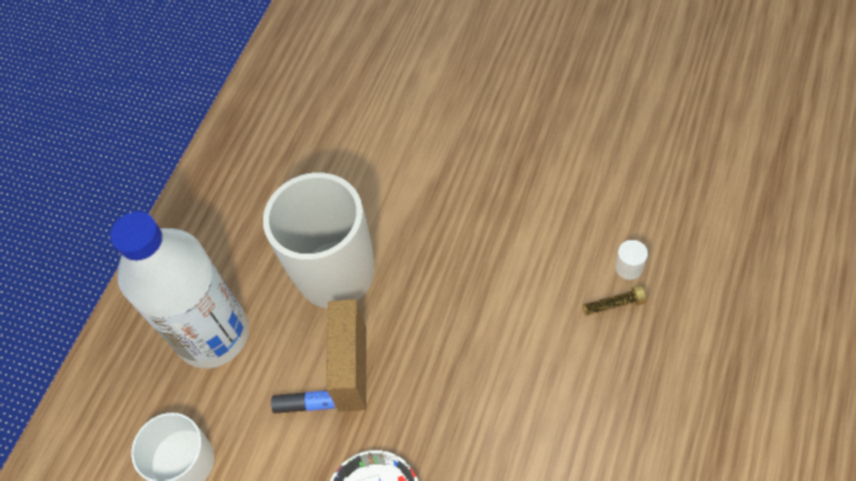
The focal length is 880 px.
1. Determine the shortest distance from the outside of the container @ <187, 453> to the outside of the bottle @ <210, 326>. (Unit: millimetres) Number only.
50
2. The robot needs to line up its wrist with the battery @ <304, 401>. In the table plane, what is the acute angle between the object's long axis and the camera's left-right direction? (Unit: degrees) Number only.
3
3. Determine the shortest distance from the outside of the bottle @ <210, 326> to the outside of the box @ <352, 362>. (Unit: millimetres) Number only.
75
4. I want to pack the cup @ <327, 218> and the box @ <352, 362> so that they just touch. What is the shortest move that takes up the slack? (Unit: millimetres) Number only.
14
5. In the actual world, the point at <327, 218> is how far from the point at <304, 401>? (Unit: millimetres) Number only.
150
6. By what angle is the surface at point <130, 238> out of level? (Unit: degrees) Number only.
0
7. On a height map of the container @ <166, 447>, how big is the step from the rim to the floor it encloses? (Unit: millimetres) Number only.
34
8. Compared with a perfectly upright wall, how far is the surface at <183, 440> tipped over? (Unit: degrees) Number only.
90
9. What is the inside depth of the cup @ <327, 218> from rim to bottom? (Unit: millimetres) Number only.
94
